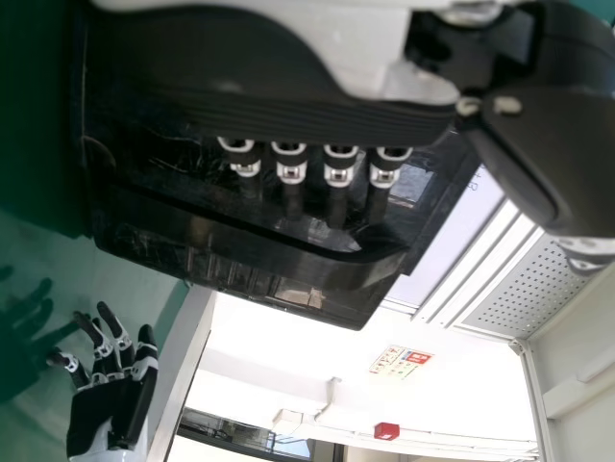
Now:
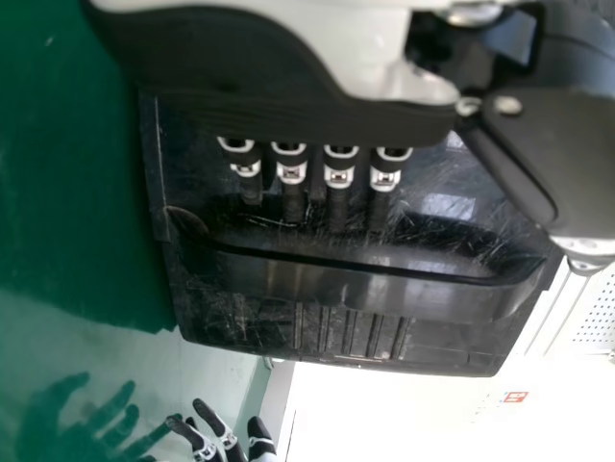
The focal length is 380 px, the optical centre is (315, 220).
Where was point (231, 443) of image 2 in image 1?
[125, 345]
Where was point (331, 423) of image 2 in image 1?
[243, 347]
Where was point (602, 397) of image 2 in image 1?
[498, 378]
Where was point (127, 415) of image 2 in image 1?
[42, 308]
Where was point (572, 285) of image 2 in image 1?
[486, 268]
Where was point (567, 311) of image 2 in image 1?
[478, 291]
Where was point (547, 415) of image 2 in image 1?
[444, 381]
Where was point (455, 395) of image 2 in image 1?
[361, 343]
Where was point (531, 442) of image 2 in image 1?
[426, 403]
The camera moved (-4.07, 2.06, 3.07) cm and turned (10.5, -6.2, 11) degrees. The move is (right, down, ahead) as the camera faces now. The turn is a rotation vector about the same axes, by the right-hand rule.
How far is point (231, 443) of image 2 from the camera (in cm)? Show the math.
Match in image 1: (125, 345)
Lens distortion: too large to triangulate
Estimated depth ≈ 24.9 cm
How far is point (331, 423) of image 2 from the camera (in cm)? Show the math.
Match in image 1: (243, 347)
Lens distortion: too large to triangulate
Estimated depth ≈ 77.3 cm
